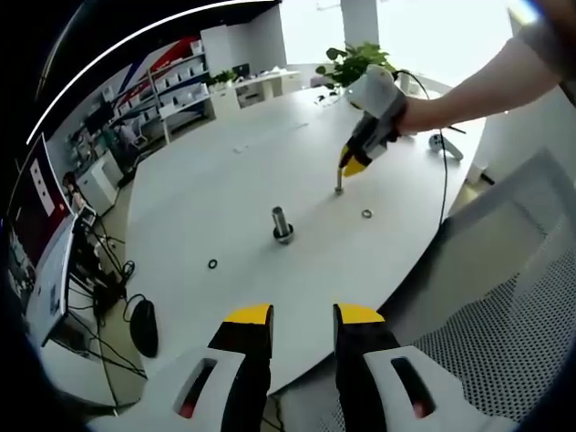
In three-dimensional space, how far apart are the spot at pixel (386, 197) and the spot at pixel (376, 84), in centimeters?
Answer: 23.2
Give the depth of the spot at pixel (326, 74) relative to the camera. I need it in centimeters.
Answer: 76.0
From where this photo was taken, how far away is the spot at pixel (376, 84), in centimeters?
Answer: 19.6
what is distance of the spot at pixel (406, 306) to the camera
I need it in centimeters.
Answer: 21.4
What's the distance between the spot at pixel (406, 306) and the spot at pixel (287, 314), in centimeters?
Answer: 17.2
